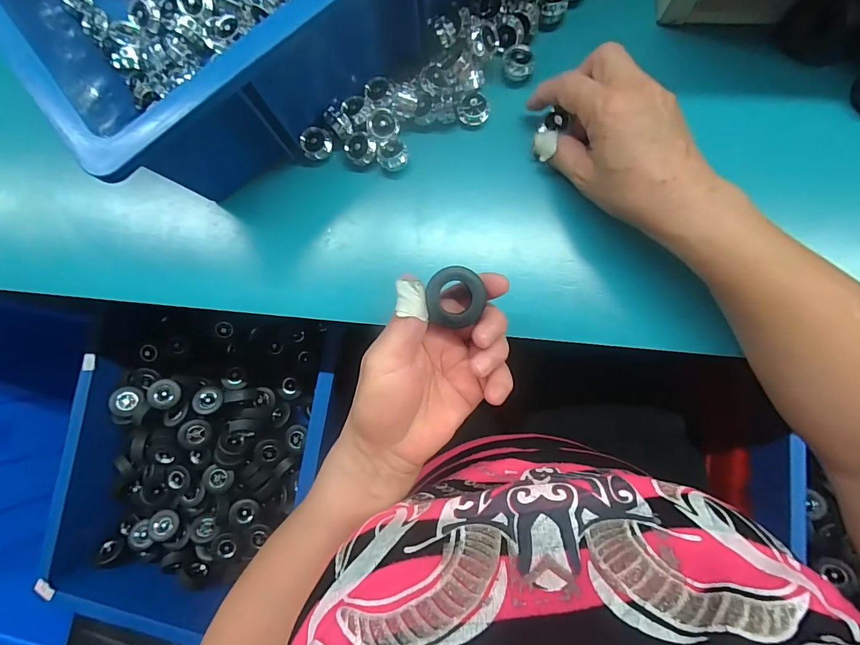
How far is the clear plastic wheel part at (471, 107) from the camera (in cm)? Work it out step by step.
Edge pixels: (474, 90), (474, 127)
Real size ≈ 2.9 cm
Apparent size = 127 - 90 = 37 px
Focal length ≈ 410 px
Distance = focal length × real size / apparent size = 410 × 2.9 / 37 = 32.1 cm
